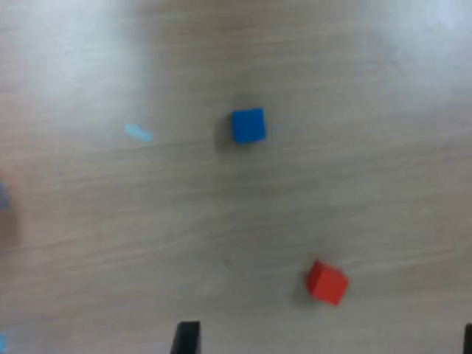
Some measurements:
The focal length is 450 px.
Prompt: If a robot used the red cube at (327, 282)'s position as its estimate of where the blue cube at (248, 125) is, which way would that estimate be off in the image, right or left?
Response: right

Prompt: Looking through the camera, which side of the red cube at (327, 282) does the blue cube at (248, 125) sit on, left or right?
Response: left

